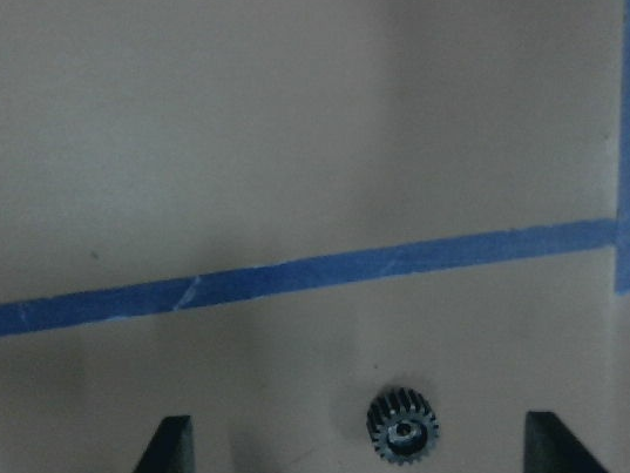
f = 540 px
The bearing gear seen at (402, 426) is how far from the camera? 18.0 centimeters
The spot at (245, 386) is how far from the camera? 17.3 centimeters
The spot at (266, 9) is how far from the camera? 14.6 centimeters
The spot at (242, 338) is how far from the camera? 16.9 centimeters
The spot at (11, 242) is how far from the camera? 15.4 centimeters
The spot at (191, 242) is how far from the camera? 16.0 centimeters
